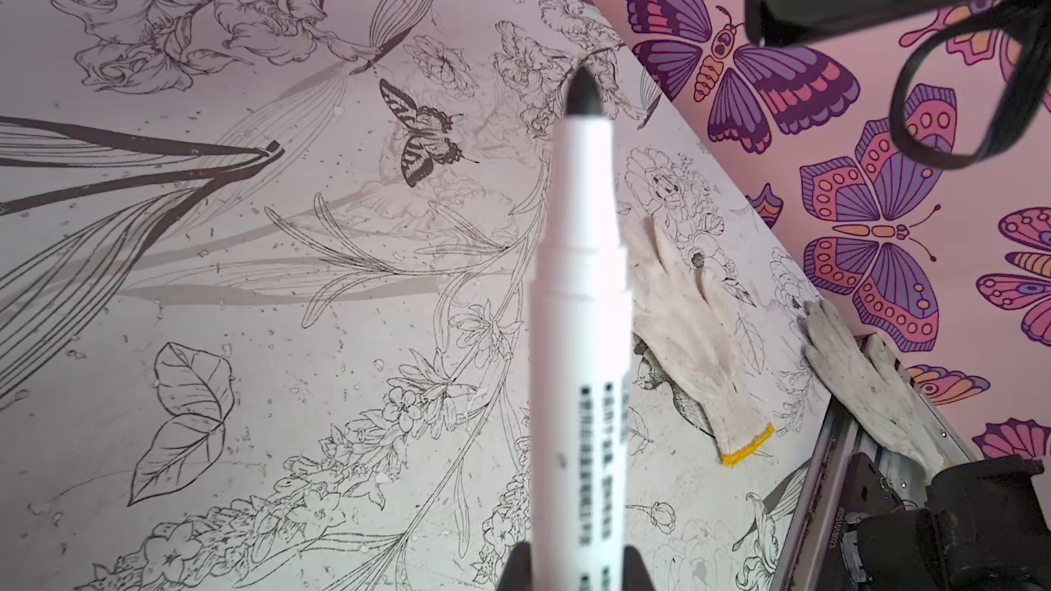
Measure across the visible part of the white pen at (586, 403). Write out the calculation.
True size ~ 1.2 cm
Edge pixels: (530, 402), (627, 404)
Size in pixels = sqrt((627 - 530)**2 + (404 - 402)**2) = 97 px
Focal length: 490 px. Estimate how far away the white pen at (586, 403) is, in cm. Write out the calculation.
Depth = focal length * true size / size in pixels = 490 * 1.2 / 97 = 6.1 cm
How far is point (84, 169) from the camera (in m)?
0.238
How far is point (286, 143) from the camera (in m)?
0.302
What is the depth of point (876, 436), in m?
0.514
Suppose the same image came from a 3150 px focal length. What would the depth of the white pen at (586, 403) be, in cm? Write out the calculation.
Depth = focal length * true size / size in pixels = 3150 * 1.2 / 97 = 39.0 cm
